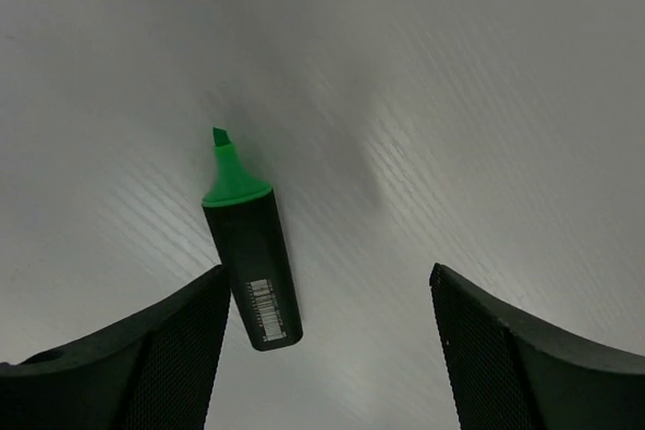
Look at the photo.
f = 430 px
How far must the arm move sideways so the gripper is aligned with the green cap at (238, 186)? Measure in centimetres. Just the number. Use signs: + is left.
+3.4
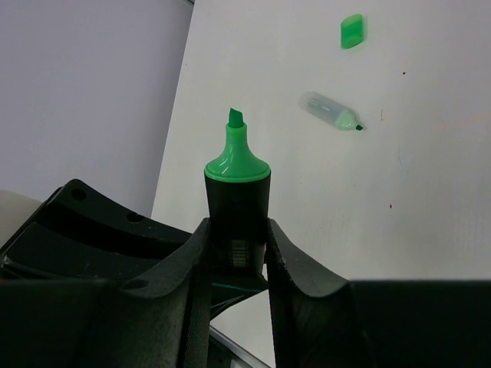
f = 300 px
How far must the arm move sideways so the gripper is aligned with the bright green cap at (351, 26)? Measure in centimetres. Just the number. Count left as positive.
-13.1
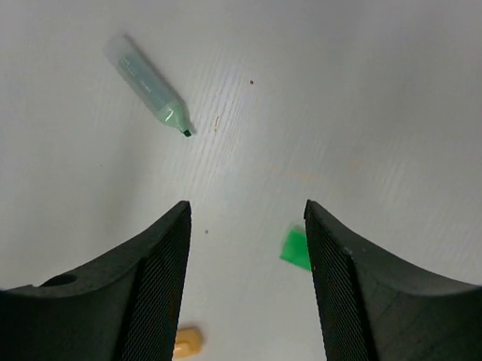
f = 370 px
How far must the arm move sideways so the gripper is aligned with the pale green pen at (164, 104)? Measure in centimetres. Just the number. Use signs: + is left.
+6.8
